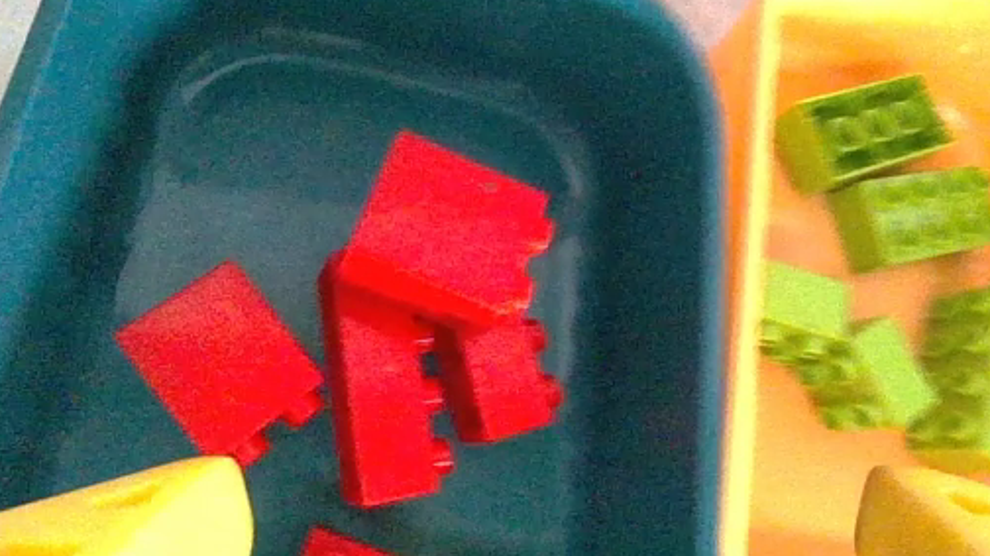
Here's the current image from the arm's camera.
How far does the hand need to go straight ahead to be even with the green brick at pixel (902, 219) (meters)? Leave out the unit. 0.183
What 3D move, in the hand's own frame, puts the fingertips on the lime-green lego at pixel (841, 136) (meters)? 0.107 to the right, 0.025 down and 0.201 forward
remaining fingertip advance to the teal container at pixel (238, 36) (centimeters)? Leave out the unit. 16.2
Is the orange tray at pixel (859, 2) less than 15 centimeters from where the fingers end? no
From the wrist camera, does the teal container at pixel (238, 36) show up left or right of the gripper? left
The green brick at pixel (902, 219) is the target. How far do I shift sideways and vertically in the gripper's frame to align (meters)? 0.127 to the right and 0.050 down
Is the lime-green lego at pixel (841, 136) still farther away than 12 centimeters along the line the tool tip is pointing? yes
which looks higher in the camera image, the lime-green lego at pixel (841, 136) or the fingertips the lime-green lego at pixel (841, 136)
